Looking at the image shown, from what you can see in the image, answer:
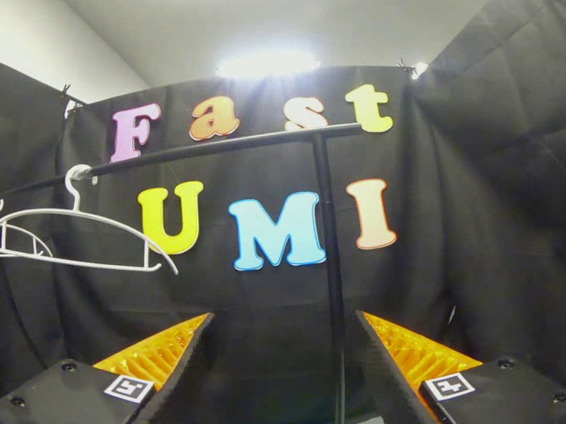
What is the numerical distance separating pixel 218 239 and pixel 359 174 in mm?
619

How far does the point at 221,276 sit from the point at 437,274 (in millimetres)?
837

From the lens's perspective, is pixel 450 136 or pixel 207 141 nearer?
pixel 450 136

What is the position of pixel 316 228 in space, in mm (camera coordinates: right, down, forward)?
(123, 72, 1034)

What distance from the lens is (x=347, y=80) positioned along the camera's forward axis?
1.138m

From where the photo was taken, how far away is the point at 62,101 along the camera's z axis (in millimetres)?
1140

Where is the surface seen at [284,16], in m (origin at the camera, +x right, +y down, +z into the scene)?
(0.011, -1.964, 1.909)

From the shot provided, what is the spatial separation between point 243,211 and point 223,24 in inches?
85.19

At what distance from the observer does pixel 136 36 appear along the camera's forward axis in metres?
1.943

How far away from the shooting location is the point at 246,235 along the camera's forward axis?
1.042m

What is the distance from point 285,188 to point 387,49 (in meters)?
2.425

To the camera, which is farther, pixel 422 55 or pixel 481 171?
pixel 422 55

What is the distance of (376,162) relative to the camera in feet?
3.467

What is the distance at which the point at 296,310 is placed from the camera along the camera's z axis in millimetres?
998

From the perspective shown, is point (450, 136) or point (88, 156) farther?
point (88, 156)

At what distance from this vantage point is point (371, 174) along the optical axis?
3.451 ft

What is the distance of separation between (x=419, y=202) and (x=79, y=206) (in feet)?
4.834

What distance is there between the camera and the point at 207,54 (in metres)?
2.390

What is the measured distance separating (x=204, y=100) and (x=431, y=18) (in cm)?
238.1

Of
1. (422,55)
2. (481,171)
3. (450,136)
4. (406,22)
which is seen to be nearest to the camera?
(481,171)

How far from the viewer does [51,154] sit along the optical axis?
3.437ft

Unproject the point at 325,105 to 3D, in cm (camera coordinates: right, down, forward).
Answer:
(18.6, -52.4, 112.4)

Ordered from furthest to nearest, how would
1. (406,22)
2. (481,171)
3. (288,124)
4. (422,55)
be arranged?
(422,55) > (406,22) > (288,124) > (481,171)
